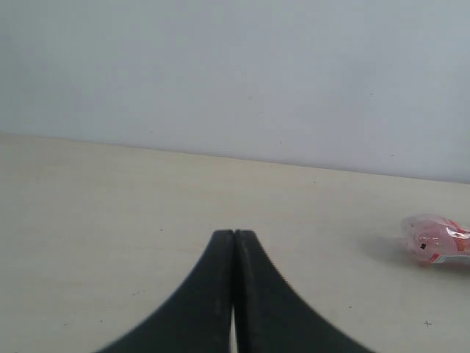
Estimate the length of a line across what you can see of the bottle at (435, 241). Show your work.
Physical size ~ 6.5 cm
Opposite edges: (435, 215), (435, 263)
Apparent size = 263 - 215 = 48 px
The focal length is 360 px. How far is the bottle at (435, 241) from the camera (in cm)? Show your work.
Depth = focal length * physical size / apparent size = 360 * 6.5 / 48 = 48.8 cm
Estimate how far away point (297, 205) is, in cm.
59.0
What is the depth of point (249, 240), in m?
0.11
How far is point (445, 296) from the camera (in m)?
0.46
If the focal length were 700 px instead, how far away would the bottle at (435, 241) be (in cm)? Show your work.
Depth = focal length * physical size / apparent size = 700 * 6.5 / 48 = 94.8 cm
